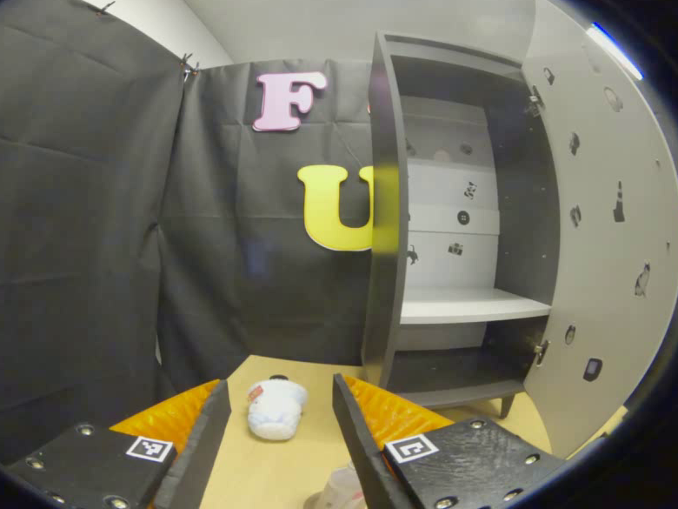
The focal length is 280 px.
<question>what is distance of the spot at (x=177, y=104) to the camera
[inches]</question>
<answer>around 35.5 inches</answer>
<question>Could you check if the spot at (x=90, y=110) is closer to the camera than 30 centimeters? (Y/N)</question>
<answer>N</answer>
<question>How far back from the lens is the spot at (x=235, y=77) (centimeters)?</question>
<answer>around 95.2 centimeters</answer>
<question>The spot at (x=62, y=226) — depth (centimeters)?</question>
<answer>around 46.7 centimeters</answer>
